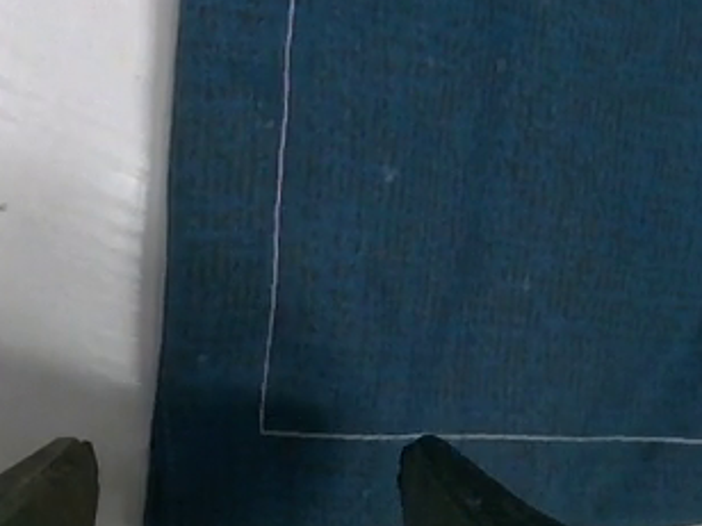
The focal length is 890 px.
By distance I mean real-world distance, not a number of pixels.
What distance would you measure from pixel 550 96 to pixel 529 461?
0.074 meters

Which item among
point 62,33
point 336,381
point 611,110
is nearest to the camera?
point 62,33

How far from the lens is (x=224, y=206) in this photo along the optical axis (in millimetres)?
152

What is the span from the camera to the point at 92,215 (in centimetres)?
14.3

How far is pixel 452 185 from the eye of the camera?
17.3cm

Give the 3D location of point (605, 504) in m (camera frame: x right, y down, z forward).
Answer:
(0.056, 0.054, 0.198)

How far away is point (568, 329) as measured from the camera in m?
0.189

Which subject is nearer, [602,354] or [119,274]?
[119,274]

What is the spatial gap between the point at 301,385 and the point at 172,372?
25mm

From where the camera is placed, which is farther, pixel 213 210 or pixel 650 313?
pixel 650 313

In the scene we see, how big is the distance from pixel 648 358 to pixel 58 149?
0.133 meters

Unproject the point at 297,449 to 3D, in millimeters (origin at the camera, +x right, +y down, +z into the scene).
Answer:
(-10, 34, 161)

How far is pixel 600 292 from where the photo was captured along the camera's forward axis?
192 mm

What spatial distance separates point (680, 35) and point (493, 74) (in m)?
0.048

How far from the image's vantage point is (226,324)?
6.06 inches

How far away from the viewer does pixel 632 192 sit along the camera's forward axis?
0.638ft

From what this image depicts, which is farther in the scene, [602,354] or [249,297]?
[602,354]

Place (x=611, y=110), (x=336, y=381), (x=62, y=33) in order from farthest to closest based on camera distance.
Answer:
(x=611, y=110) > (x=336, y=381) > (x=62, y=33)

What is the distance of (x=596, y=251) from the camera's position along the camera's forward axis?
0.627 ft

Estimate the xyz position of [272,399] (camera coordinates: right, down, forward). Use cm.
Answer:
(-1.4, 2.5, 15.8)

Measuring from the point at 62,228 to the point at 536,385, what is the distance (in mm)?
101

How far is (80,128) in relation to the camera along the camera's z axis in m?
0.141

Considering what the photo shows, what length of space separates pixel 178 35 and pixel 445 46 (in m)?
0.051
